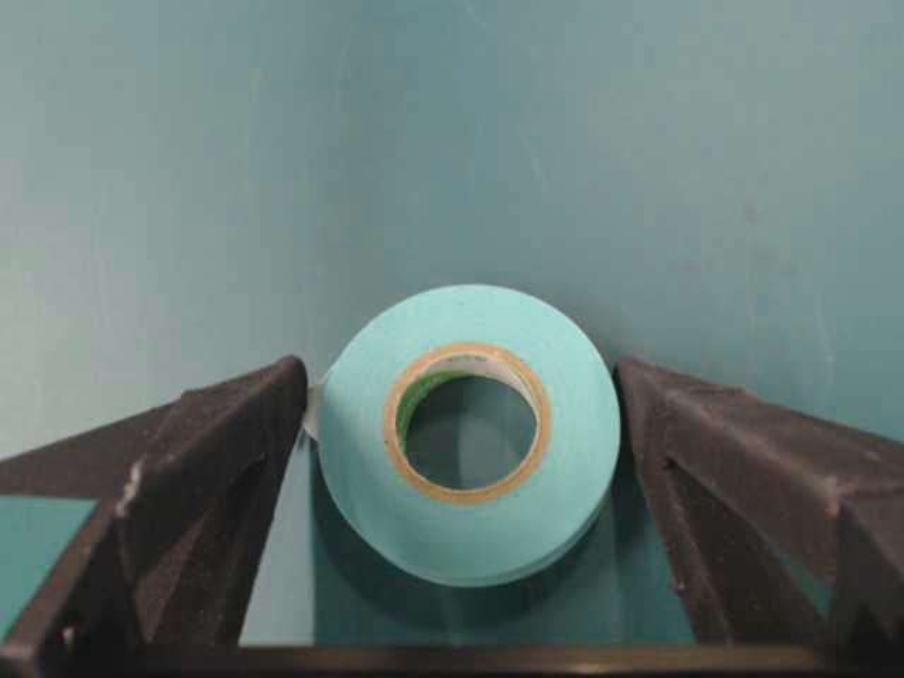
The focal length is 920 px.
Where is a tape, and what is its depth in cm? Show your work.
Position in the image: (488, 536)
Opposite edges: (365, 328), (577, 540)
Span in the image = √((577 - 365)² + (540 - 328)²) = 300 px
Real span ≈ 5.4 cm
Distance = focal length × real span / span in the image = 920 × 5.4 / 300 = 16.6 cm
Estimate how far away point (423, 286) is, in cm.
18.2
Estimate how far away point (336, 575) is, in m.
0.163
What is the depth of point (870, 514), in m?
0.086
